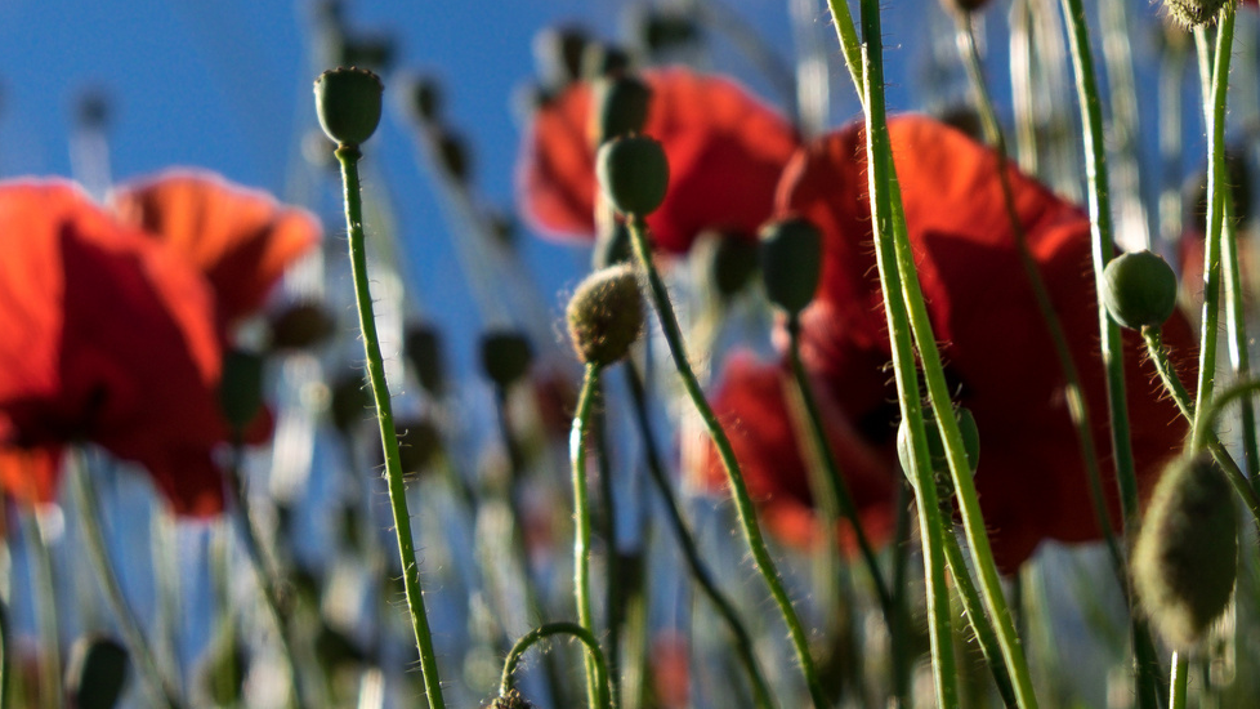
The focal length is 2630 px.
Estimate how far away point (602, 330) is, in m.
0.378
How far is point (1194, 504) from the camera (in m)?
0.277
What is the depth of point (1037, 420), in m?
0.452
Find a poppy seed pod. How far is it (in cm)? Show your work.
Pixel: (1187, 551)
Edge pixels: (1178, 649), (1197, 454)
Size in pixels = √((1197 - 1178)² + (649 - 454)²) = 196 px
True size ≈ 2.0 cm
Depth = focal length · true size / size in pixels = 2630 · 2.0 / 196 = 26.8 cm
